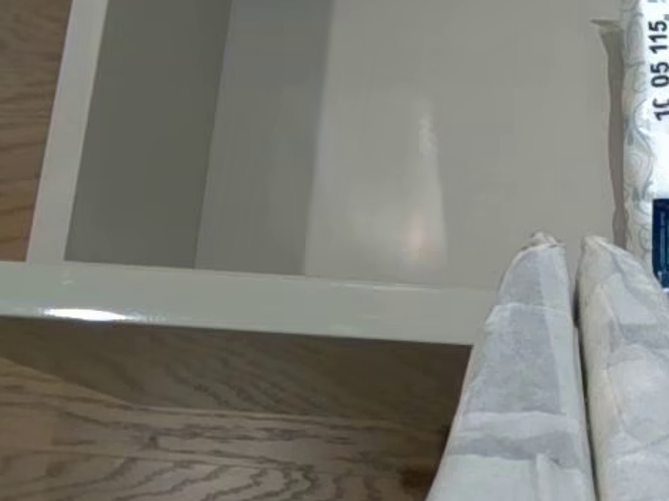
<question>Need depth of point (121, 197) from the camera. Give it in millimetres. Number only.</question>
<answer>431</answer>
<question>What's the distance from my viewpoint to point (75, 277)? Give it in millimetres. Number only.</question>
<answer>319</answer>
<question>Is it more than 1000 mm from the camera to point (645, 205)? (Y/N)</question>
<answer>N</answer>
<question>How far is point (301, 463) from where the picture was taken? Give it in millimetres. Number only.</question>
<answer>881</answer>
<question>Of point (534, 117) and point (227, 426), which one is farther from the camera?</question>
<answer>point (227, 426)</answer>
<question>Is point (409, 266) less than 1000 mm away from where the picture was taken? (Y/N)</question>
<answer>Y</answer>
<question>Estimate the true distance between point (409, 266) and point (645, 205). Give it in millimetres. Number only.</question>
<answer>133</answer>
